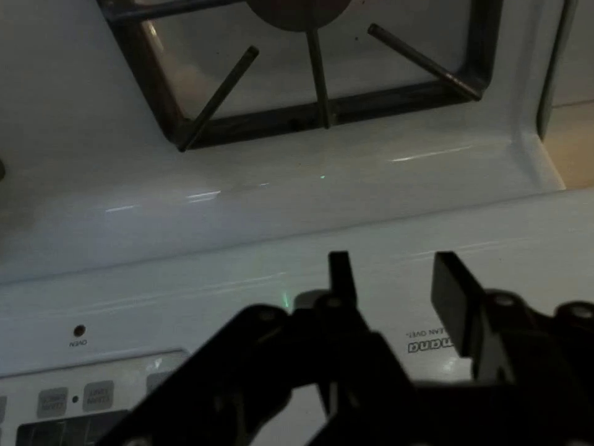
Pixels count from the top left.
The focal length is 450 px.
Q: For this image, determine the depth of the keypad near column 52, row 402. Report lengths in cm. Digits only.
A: 28.2
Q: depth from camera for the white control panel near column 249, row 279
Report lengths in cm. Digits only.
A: 29.3
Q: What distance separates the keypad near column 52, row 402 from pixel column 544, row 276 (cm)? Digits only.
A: 30.5
